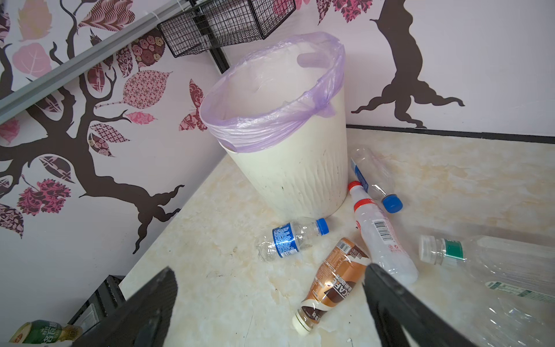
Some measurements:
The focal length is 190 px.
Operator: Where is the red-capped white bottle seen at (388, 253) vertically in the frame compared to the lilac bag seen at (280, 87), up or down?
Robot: down
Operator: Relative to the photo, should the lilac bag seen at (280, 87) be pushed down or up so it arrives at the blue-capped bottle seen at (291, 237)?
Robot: down
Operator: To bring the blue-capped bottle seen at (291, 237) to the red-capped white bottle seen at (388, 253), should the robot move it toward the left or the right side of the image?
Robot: right
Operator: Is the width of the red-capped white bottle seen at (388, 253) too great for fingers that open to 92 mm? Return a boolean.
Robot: false
